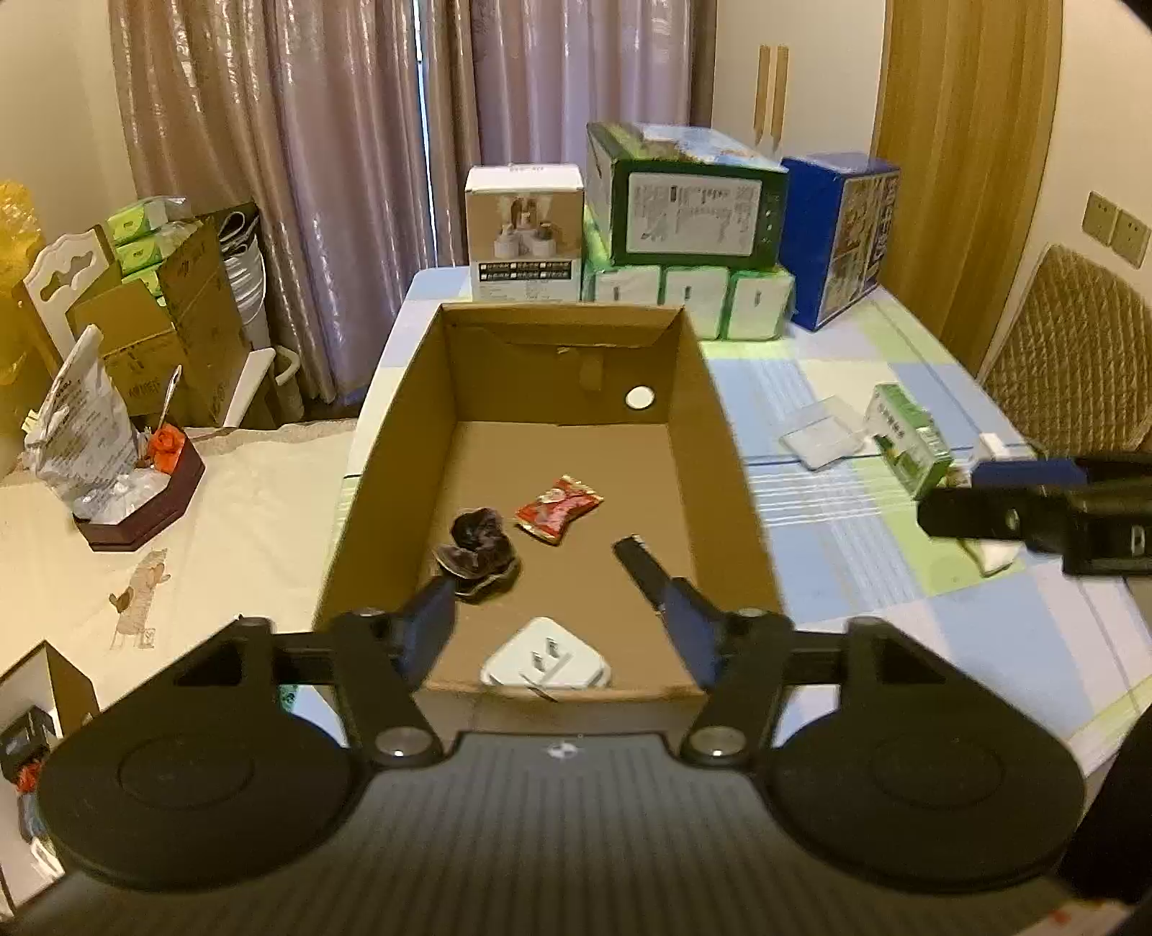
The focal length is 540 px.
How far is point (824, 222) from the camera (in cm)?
57.6
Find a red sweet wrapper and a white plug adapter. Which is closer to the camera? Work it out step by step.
Red sweet wrapper: at (559, 506), depth ≈ 42.4 cm
White plug adapter: at (546, 663), depth ≈ 30.8 cm
Compare the depths: 30.8 < 42.4
Closer to the camera: white plug adapter
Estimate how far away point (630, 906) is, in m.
0.036
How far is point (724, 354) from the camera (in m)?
0.629
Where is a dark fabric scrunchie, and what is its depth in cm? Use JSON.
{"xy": [477, 551], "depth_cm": 36.7}
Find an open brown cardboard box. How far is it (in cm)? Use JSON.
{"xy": [728, 461], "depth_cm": 32.2}
